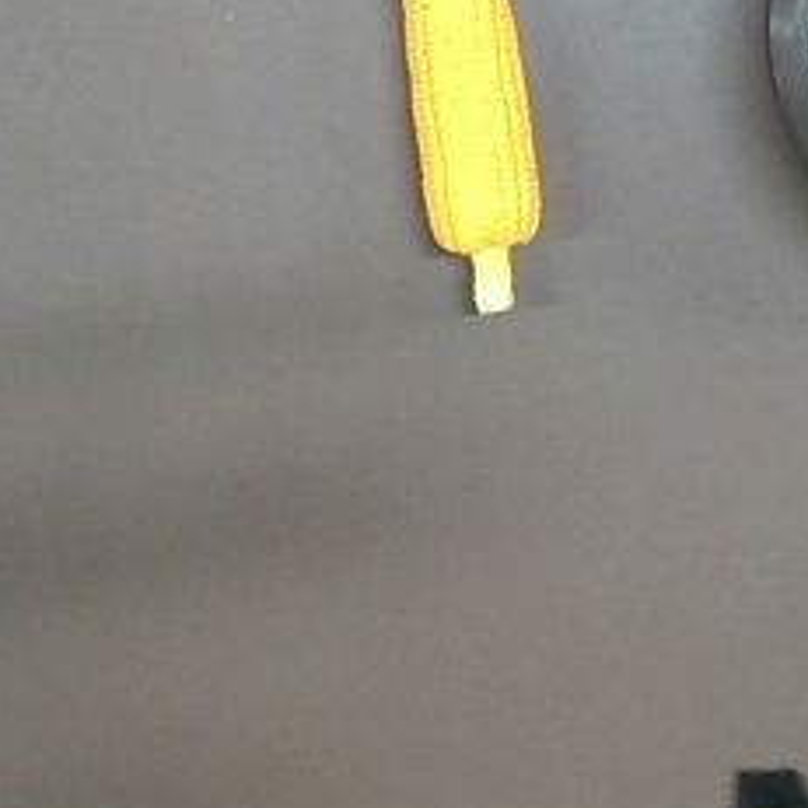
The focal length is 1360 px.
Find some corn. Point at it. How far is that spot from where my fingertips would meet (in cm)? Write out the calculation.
Where the fingertips would meet: at (353, 799), depth ≈ 16.4 cm
Corn: at (477, 169), depth ≈ 58.6 cm
Ahead = object depth - fingertip depth = 58.6 - 16.4 = 42.2 cm
Right of the fingertips ≈ 2.6 cm
Down from the fingertips ≈ -11.9 cm
Distance = sqrt(ahead^2 + right^2 + down^2) = sqrt(42.2^2 + 2.6^2 + (-11.9)^2) = 43.9 cm
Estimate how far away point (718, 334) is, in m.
0.628
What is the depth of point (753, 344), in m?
0.628
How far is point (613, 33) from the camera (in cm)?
60.8
